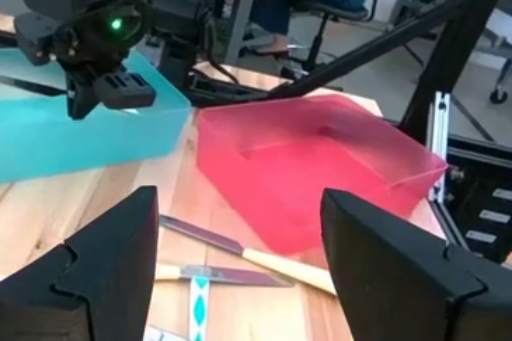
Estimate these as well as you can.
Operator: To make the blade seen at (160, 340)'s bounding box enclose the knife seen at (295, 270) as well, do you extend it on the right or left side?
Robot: Right.
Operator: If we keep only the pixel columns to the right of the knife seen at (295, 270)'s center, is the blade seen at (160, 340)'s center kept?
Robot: No.
